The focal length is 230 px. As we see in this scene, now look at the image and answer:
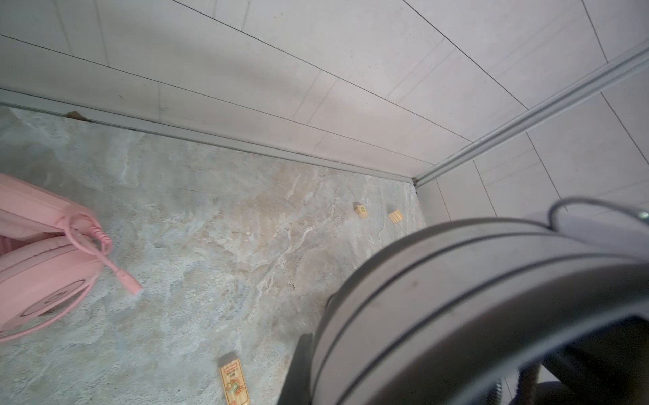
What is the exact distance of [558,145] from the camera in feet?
1.816

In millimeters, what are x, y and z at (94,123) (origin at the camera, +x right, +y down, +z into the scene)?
(-345, -137, 357)

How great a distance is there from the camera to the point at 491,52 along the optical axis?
41.0cm

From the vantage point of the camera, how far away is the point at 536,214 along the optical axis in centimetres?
58.1

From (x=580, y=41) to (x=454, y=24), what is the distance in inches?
10.65

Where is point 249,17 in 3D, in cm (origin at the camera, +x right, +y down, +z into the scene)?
(-8.6, -24.9, 30.4)

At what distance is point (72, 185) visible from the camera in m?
0.318

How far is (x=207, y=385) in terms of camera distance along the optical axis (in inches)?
12.68

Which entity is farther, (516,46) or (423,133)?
(423,133)

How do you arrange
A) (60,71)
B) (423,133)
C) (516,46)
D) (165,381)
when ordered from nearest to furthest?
(165,381) → (60,71) → (516,46) → (423,133)

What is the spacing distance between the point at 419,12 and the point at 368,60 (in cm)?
8.8

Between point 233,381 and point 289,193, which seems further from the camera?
point 289,193

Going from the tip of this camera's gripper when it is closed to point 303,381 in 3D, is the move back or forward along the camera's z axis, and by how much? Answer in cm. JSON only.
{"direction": "back", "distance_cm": 2.4}

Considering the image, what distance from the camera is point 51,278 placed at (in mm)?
214

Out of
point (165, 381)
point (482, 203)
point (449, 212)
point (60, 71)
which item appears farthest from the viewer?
point (449, 212)

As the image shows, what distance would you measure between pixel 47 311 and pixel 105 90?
1.007 feet

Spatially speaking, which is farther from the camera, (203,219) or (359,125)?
(359,125)

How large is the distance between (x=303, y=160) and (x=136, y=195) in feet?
1.119

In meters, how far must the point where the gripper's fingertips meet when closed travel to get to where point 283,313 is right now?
0.341

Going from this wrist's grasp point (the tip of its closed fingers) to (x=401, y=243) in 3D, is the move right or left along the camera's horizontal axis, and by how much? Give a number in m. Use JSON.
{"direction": "right", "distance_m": 0.026}

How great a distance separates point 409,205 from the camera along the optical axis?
2.433ft

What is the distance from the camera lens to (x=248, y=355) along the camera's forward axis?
36.0 centimetres

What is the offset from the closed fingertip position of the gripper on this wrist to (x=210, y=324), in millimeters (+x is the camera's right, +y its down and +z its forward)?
(-157, 105, 254)

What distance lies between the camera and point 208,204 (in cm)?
40.7

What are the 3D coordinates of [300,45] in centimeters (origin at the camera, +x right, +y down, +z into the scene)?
(-2.0, -24.6, 34.8)

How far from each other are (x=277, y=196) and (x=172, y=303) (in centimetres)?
25.6

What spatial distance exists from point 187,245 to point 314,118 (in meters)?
0.343
